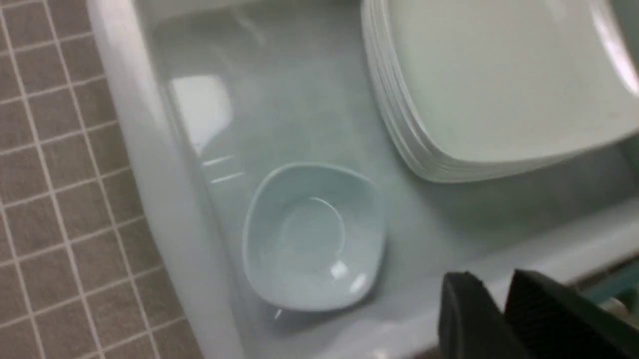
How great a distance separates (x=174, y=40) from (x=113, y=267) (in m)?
0.212

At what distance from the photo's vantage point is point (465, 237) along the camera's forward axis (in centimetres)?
43.3

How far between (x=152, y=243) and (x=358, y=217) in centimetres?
17.9

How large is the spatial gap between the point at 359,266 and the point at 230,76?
0.700 ft

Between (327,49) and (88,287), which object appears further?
(327,49)

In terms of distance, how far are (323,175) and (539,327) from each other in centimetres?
32.4

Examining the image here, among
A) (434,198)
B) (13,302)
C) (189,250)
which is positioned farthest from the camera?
(434,198)

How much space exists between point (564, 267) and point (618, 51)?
24.9 cm

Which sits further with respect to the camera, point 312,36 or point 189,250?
point 312,36

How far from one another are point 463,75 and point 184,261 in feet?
0.896

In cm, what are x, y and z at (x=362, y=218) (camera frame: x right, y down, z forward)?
(3.0, 2.8, 41.3)

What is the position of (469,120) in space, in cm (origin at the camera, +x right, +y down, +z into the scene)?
(11.5, -5.5, 37.1)

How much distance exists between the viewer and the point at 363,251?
0.404 m

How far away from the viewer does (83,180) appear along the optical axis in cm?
38.0

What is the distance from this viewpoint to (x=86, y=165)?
383mm

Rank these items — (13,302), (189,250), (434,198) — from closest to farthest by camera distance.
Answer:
(189,250), (13,302), (434,198)

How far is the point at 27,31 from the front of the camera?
40.4 centimetres

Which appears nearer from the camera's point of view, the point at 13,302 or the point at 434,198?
the point at 13,302

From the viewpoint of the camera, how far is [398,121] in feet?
1.296

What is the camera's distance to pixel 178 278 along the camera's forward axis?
24.8 centimetres

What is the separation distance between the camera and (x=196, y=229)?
258 millimetres

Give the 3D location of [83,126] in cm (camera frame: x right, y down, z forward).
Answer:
(-21.1, -5.2, 39.1)

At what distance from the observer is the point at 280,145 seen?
41.9cm
